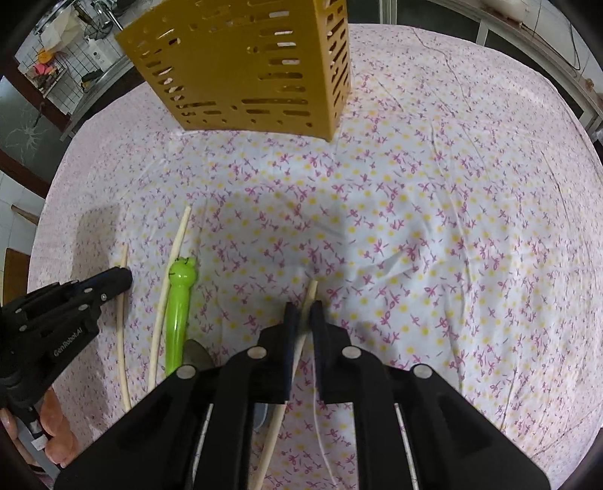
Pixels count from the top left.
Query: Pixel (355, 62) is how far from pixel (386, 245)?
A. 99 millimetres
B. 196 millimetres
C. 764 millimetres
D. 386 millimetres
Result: B. 196 millimetres
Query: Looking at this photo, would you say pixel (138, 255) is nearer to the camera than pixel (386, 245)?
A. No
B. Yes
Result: A. No
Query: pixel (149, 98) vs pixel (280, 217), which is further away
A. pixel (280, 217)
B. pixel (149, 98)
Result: B. pixel (149, 98)
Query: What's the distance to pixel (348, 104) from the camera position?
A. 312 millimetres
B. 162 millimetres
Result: B. 162 millimetres
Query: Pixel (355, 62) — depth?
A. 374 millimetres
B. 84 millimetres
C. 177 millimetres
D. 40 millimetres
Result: C. 177 millimetres
